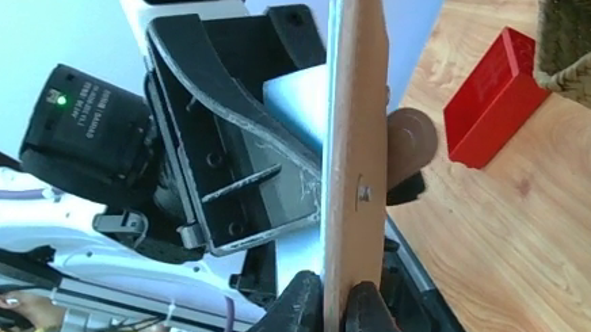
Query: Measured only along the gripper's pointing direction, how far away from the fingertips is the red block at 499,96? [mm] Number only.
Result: 270
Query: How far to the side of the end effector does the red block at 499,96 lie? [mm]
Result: 110 right
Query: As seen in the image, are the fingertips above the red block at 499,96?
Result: no
